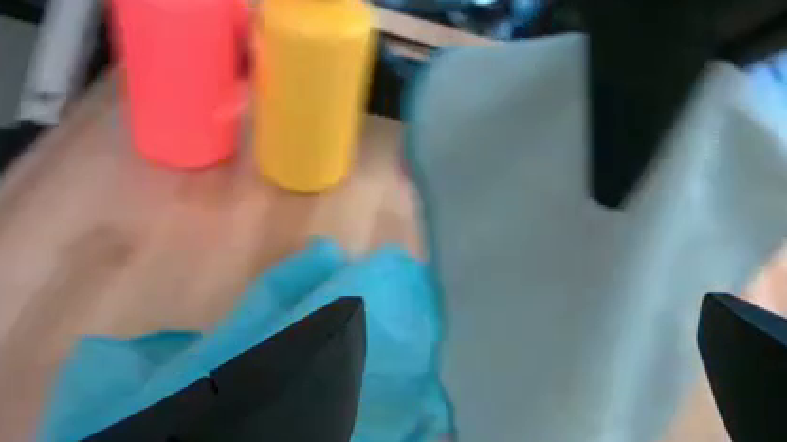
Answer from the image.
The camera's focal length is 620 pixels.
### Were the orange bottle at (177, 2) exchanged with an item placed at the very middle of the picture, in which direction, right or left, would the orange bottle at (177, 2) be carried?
right

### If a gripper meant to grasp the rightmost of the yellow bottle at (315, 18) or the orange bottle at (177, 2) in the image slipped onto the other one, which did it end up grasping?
the orange bottle

